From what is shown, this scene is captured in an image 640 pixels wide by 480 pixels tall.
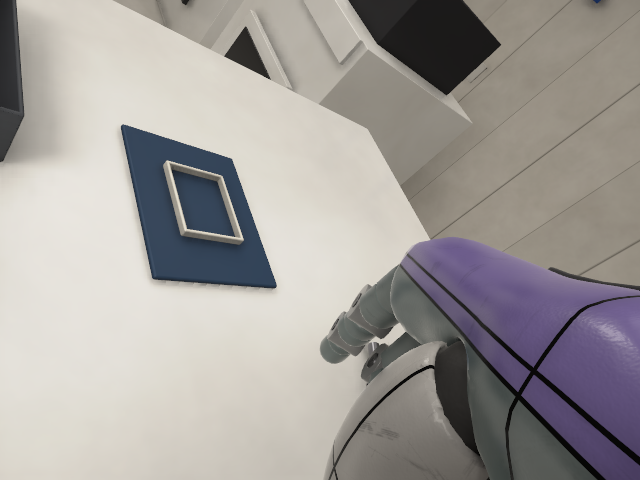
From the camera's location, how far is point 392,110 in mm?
1397

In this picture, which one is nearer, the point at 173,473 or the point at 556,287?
the point at 556,287

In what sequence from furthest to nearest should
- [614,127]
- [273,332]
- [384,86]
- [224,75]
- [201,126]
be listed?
[614,127] → [384,86] → [224,75] → [201,126] → [273,332]

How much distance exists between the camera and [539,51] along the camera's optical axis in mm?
2471

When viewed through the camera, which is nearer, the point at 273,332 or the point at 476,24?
the point at 273,332

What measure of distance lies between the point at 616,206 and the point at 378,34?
152.5cm

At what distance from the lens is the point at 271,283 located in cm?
41.8

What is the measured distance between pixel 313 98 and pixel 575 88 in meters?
1.699

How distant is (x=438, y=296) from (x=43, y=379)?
237mm

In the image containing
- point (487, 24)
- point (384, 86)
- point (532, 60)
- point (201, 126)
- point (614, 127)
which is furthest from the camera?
point (487, 24)

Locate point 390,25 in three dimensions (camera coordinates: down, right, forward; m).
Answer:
(-0.580, 0.191, 1.261)

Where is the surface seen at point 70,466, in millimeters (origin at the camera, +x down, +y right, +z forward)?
(114, -126, 236)

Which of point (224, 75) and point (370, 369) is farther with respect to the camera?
point (224, 75)

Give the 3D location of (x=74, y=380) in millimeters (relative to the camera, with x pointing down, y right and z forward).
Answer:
(79, -138, 261)

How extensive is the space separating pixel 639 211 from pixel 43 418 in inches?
95.21

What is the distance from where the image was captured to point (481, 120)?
2.644m

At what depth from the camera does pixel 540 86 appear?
244.3 centimetres

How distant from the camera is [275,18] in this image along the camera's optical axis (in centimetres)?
144.9

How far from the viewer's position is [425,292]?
0.111 meters

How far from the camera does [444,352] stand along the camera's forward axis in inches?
3.56

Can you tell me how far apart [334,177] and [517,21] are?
2468 millimetres

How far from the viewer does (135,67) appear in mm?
484

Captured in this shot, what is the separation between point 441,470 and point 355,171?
656 millimetres
